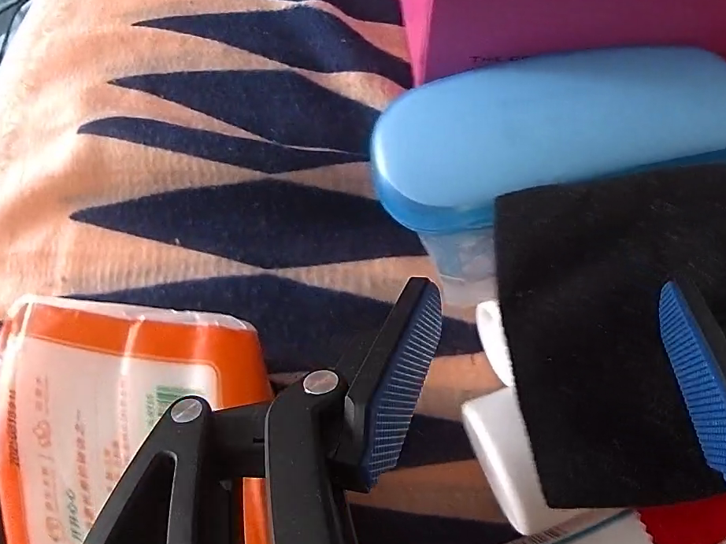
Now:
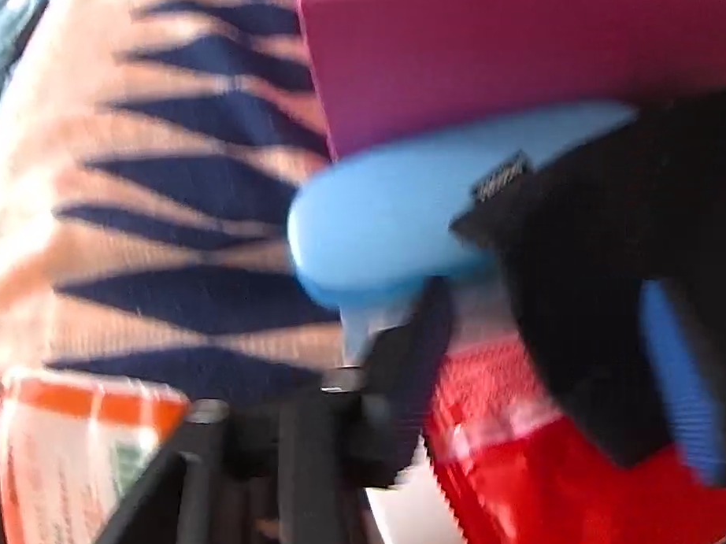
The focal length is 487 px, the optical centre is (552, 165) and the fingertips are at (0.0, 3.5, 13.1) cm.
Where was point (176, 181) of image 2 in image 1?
[229, 99]
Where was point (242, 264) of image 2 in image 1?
[310, 182]
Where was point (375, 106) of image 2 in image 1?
[479, 24]
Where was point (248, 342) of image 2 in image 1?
[310, 273]
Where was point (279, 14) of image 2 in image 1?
out of view
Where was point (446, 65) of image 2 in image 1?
out of view
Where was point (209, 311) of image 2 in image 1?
[264, 240]
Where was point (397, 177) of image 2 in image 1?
[501, 96]
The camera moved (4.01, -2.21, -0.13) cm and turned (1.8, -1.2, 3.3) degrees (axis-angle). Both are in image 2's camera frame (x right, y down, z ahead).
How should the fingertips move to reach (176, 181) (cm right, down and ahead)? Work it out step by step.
Match in image 1: (229, 99)
Lens distortion: too large to triangulate
Estimated depth ≈ 17.7 cm
Right of the camera ≈ -17.5 cm
Down from the camera ≈ 0.7 cm
From the fingertips = (right, down, depth) - fingertips = (-17.5, 0.7, 17.7) - (0.0, 3.5, 13.1) = (-17.5, -2.8, 4.6) cm
Would closing now pinch that exact spot? no
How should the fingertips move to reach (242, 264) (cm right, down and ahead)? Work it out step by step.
Match in image 1: (310, 182)
Lens distortion: too large to triangulate
Estimated depth ≈ 16.4 cm
Right of the camera ≈ -12.4 cm
Down from the camera ≈ 4.0 cm
From the fingertips = (right, down, depth) - fingertips = (-12.4, 4.0, 16.4) - (0.0, 3.5, 13.1) = (-12.4, 0.5, 3.3) cm
Would closing now pinch that exact spot? no
